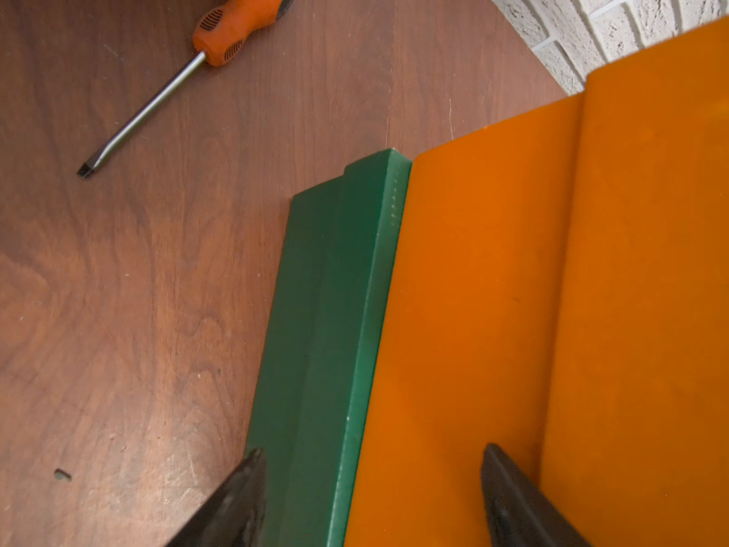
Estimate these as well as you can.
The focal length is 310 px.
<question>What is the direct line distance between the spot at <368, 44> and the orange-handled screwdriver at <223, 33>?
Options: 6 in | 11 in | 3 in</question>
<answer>6 in</answer>
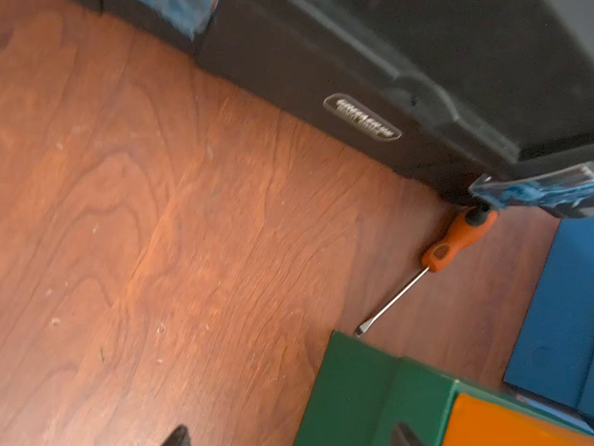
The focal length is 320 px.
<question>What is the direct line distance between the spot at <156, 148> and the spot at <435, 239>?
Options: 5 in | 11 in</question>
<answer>11 in</answer>
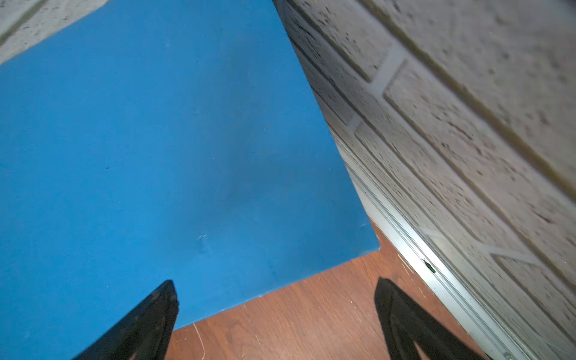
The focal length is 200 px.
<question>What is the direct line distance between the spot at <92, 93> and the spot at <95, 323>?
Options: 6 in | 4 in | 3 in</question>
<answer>6 in</answer>
